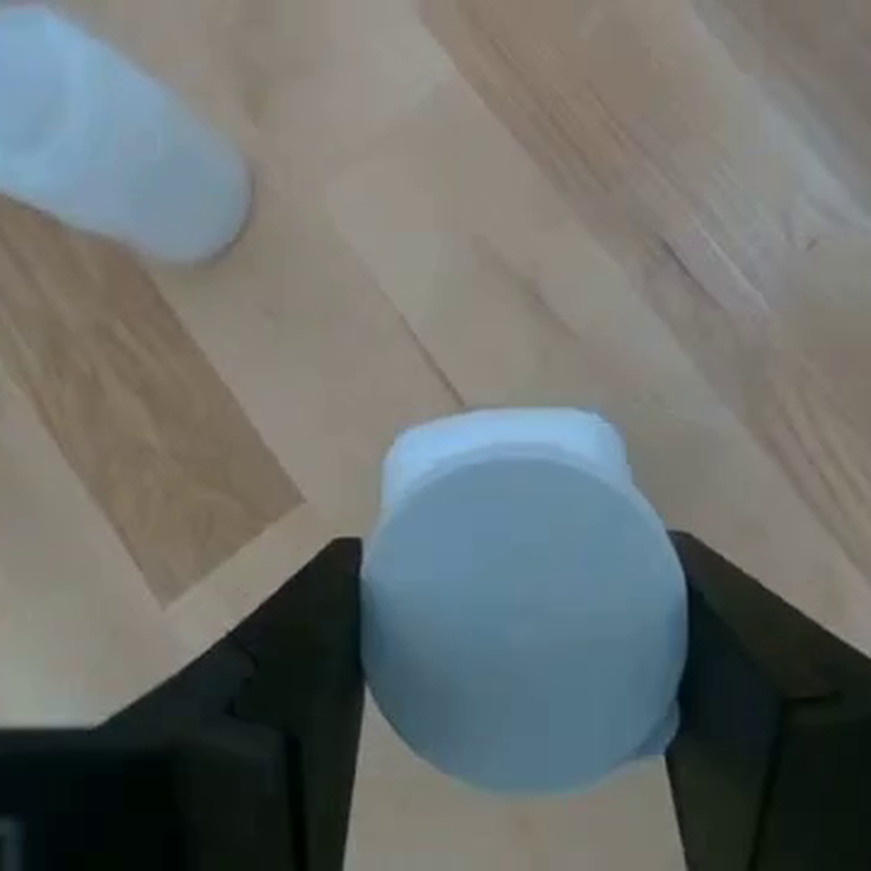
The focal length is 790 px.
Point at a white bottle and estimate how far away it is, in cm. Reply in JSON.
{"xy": [73, 134], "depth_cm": 13.2}
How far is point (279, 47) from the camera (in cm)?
18.4
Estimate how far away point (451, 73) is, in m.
0.17
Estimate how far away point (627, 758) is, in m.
0.09
